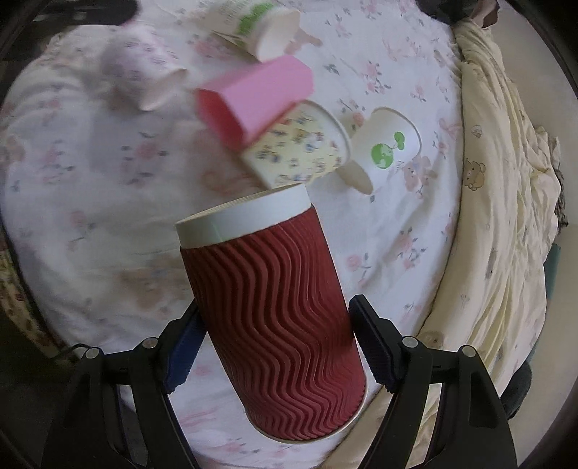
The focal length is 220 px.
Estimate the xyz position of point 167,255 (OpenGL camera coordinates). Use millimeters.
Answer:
(-101, -14, -182)

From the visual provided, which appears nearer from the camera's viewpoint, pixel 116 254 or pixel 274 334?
pixel 274 334

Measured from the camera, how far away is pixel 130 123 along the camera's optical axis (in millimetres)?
157

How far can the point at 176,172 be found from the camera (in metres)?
0.180

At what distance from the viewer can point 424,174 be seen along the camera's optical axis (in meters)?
0.263

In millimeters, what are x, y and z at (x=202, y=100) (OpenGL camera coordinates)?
(-62, 111, -145)

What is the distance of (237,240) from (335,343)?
5.8 centimetres

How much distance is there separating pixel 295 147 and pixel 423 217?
0.215 metres

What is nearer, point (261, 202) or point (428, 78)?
point (261, 202)

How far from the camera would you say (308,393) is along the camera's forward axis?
79 millimetres

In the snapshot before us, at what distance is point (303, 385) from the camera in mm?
79

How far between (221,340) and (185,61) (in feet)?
0.824

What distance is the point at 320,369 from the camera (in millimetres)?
80

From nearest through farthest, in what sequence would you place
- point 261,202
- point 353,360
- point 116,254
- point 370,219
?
point 261,202 < point 353,360 < point 116,254 < point 370,219

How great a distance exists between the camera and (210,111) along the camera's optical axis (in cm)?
15.1

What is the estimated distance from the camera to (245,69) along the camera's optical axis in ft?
0.467

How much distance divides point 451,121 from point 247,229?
1.472 feet
